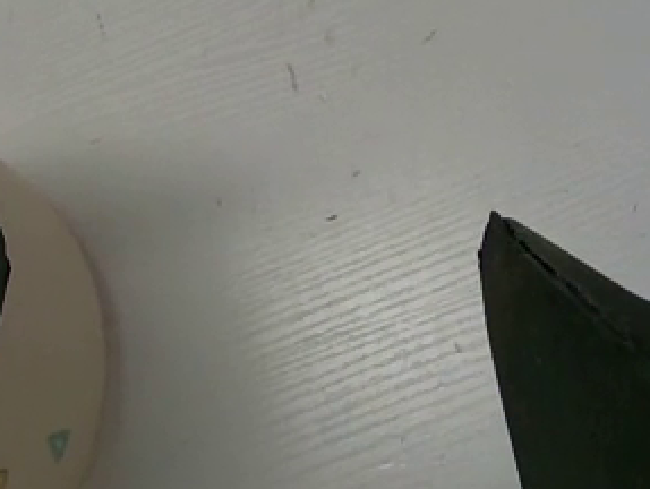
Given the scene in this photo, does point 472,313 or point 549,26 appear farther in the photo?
point 549,26

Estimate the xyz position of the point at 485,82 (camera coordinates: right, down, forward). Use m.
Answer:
(0.068, -0.069, 0.375)

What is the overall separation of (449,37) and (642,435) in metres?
0.31

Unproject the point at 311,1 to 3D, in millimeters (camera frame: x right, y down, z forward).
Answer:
(-6, -112, 401)

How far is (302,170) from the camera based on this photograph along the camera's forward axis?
15.00 inches

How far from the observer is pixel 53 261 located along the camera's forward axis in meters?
0.33

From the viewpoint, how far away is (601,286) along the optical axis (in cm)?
11.4

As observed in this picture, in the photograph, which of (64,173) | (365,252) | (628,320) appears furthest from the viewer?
(64,173)

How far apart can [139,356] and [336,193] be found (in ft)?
0.35

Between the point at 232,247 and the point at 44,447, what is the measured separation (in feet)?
0.37

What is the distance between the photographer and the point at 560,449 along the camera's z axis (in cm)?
11.5

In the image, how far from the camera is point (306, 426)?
0.35m

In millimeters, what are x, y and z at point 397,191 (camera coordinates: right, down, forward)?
(30, -23, 371)

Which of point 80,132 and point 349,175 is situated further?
point 80,132

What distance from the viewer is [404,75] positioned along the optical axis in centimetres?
38.3

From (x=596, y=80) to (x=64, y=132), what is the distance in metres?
0.24

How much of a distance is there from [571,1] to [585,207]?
92 millimetres

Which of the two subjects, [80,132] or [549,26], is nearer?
[549,26]

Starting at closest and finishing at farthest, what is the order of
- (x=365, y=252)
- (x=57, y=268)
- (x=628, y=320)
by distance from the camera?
(x=628, y=320), (x=57, y=268), (x=365, y=252)

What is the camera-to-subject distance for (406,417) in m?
0.35

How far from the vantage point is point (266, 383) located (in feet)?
1.19

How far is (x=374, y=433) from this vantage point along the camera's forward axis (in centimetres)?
34.9

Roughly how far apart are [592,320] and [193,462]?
28.1 centimetres
